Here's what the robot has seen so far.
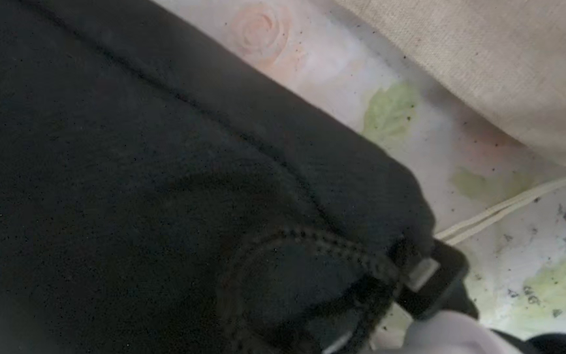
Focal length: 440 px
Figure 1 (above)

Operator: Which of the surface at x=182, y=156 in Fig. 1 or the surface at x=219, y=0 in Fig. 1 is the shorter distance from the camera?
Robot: The surface at x=182, y=156 in Fig. 1.
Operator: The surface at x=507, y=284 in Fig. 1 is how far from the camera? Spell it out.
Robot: Eleven inches.
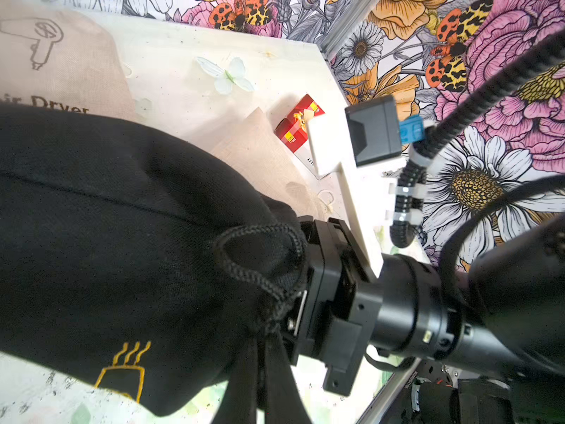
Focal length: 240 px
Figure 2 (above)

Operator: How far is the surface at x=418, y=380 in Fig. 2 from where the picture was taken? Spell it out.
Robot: Seventeen inches.
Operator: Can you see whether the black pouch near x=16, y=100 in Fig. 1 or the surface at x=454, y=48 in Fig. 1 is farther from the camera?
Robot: The surface at x=454, y=48 in Fig. 1.
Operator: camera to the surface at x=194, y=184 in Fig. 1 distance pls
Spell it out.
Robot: Four inches.
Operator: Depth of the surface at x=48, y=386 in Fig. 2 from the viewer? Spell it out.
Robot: Eight inches.
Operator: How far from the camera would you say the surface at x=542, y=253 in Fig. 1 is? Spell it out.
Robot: Eleven inches.
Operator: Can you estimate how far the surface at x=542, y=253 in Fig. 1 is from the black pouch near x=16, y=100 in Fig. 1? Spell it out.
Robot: Eleven inches.
